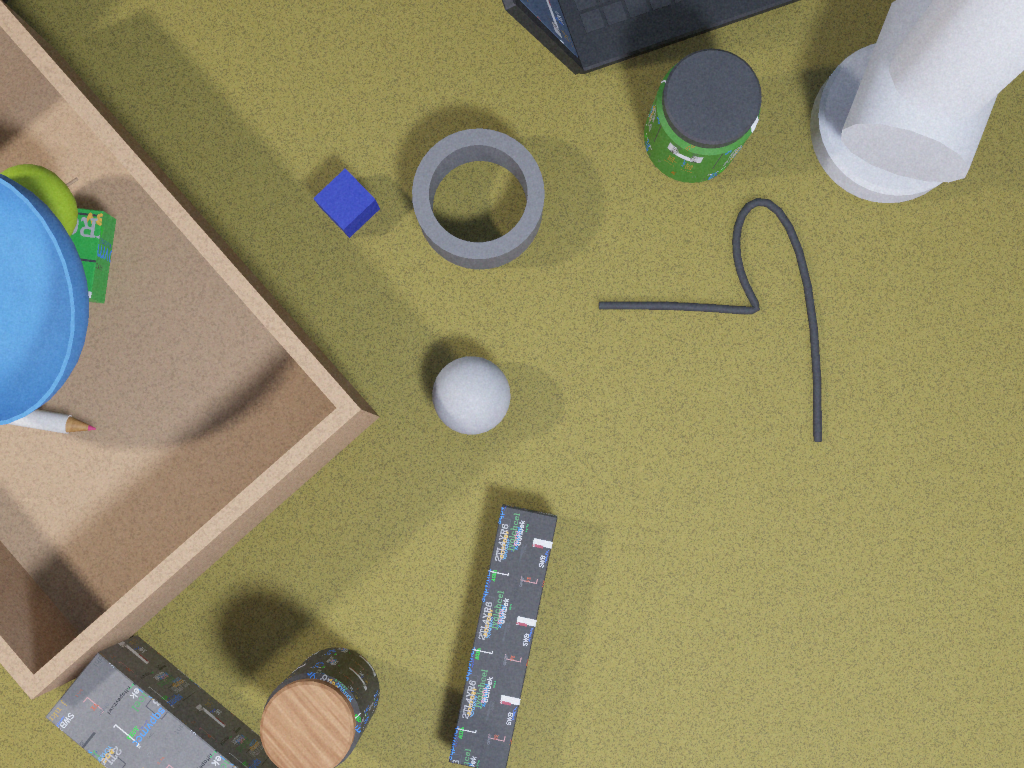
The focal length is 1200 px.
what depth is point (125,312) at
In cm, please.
95.9 cm

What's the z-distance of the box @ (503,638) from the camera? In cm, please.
90.4 cm

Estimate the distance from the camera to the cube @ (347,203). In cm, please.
93.3 cm

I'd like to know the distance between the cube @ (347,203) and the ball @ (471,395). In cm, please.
18.2 cm

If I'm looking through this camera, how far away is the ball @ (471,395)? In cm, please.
89.6 cm

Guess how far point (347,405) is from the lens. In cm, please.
83.6 cm

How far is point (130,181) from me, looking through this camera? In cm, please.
96.6 cm

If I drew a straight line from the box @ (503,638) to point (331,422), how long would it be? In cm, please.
21.5 cm

